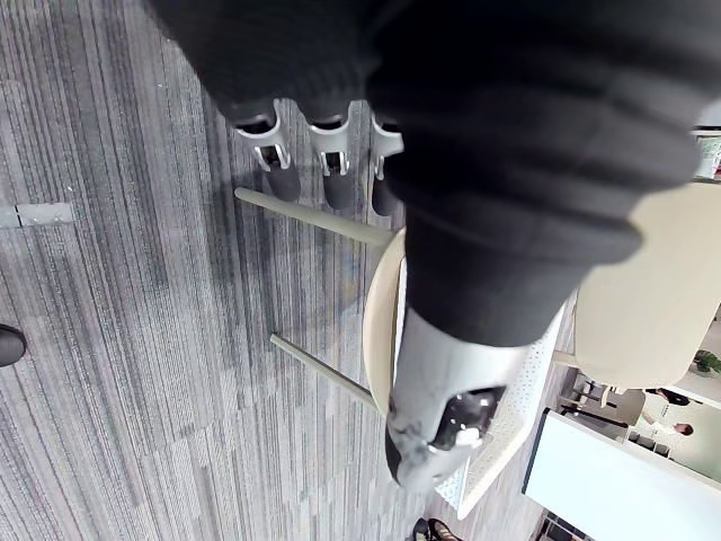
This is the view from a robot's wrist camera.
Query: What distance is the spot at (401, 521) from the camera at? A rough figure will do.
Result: Approximately 168 centimeters.
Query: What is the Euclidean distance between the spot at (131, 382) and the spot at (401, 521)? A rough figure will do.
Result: roughly 157 centimeters
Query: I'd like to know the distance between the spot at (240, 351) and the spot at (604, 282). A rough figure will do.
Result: I'd say 73 centimeters.
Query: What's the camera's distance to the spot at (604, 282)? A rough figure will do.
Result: Depth: 58 centimeters.
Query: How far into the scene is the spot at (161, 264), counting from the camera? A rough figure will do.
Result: I'd say 61 centimeters.
